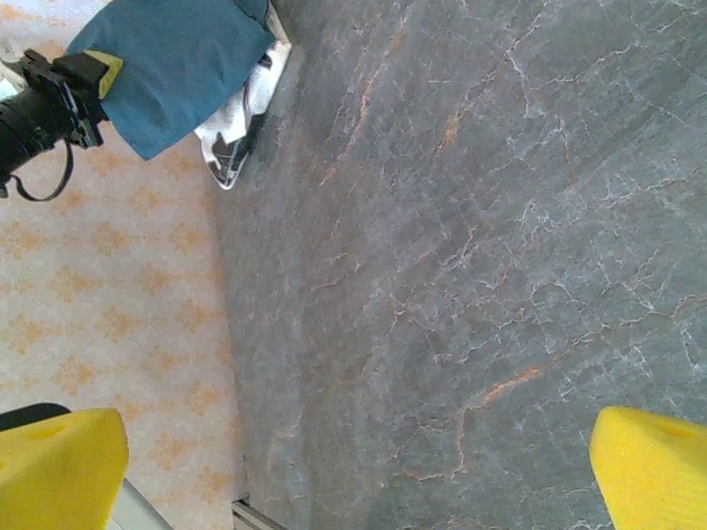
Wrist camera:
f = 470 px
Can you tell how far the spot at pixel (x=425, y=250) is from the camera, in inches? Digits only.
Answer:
13.8
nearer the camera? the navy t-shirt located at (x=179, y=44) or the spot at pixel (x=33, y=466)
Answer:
spot at pixel (x=33, y=466)
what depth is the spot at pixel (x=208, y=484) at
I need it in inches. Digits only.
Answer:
30.7
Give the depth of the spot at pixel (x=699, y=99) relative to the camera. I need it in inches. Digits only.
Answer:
7.7
